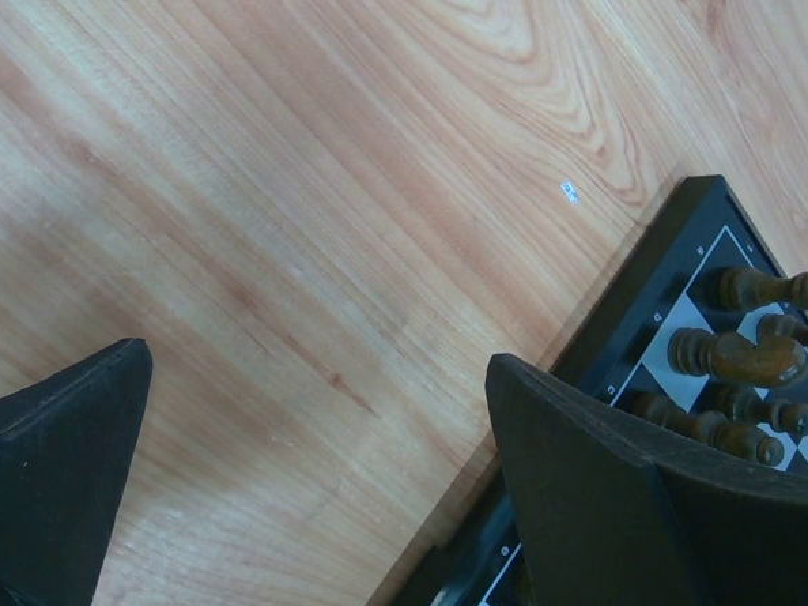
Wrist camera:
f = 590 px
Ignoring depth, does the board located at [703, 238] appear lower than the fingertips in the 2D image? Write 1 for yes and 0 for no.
0

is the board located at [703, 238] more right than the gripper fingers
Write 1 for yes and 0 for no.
1

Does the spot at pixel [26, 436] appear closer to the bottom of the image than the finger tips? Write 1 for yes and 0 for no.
1

